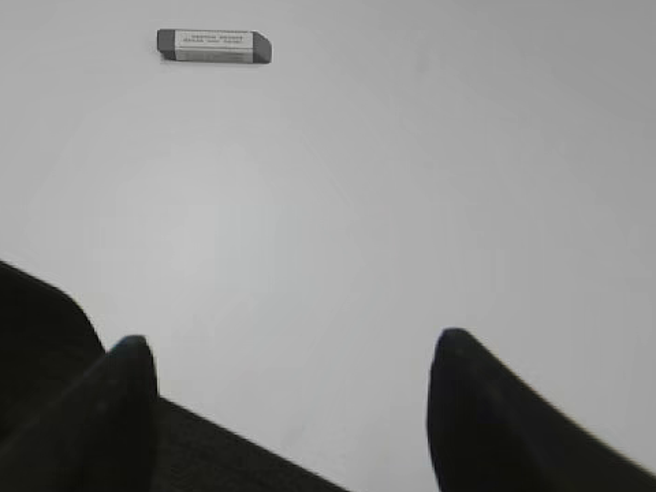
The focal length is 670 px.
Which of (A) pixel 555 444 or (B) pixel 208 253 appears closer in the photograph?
(A) pixel 555 444

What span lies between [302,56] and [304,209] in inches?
3.88

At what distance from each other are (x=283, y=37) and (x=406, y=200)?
0.407ft

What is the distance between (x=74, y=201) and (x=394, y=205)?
167 millimetres

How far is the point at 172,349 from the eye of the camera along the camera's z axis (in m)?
0.32

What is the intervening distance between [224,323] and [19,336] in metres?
0.80

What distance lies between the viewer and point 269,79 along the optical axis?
15.07 inches

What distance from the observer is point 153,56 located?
0.38 m

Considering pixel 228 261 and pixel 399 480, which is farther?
pixel 228 261

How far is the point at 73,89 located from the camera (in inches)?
14.48

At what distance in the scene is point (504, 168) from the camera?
37.4 cm

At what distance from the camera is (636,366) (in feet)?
1.11

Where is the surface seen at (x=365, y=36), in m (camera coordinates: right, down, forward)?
(0.022, -0.125, 0.401)

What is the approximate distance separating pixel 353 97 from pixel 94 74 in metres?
0.15

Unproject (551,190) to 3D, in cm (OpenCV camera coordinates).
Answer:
(12.2, -3.0, 37.2)

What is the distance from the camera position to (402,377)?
0.32m

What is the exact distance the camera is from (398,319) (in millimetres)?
335

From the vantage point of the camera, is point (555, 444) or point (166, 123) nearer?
point (555, 444)

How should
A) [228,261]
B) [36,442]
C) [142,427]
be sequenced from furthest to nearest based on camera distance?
[228,261] > [142,427] > [36,442]

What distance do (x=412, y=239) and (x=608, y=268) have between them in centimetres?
10.3

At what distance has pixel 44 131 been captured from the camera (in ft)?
1.17

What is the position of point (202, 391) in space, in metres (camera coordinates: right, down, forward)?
(-0.059, 0.068, 0.312)

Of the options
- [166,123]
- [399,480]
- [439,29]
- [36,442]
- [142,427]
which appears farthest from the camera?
[439,29]
